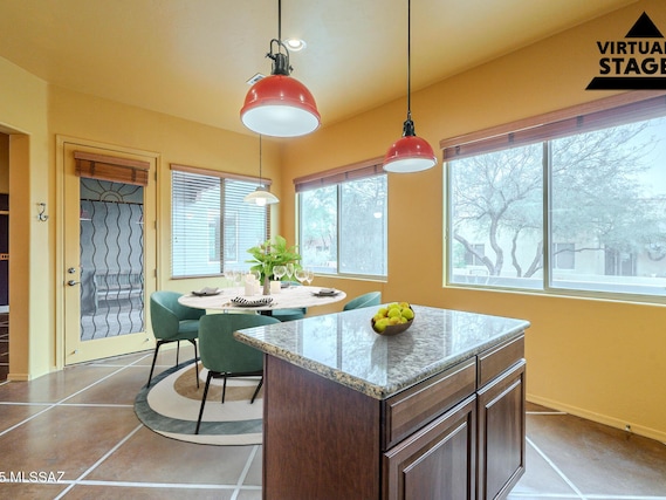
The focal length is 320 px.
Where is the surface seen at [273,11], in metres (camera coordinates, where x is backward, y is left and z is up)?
(-2.30, 0.43, 1.73)

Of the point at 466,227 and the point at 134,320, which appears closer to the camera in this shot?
the point at 466,227

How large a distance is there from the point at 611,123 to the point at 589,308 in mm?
1364

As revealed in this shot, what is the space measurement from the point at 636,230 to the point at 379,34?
2.42m

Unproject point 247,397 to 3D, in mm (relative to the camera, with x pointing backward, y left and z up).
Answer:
(-2809, 751, -1301)

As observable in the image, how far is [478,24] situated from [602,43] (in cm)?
90

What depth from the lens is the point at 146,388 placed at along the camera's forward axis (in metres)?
2.98

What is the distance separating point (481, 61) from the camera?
2.89 meters

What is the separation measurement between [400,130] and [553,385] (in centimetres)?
288

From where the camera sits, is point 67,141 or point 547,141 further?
point 67,141

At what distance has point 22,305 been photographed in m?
3.24

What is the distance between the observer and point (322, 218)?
15.7 feet

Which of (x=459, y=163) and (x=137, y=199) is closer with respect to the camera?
(x=459, y=163)

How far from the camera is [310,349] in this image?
1252 mm

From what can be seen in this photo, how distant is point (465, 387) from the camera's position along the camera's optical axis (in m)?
1.26

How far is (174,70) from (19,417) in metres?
3.23

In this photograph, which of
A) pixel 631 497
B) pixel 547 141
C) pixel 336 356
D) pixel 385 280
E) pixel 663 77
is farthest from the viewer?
pixel 385 280

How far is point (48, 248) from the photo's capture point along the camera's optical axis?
3.42 metres

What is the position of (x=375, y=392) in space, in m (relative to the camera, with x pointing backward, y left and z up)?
(-0.92, -0.12, -0.41)

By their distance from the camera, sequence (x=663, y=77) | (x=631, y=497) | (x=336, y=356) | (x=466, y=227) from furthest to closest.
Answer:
(x=466, y=227), (x=663, y=77), (x=631, y=497), (x=336, y=356)

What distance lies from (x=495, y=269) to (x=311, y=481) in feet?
8.22

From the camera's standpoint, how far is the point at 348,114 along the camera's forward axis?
163 inches

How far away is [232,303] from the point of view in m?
2.54
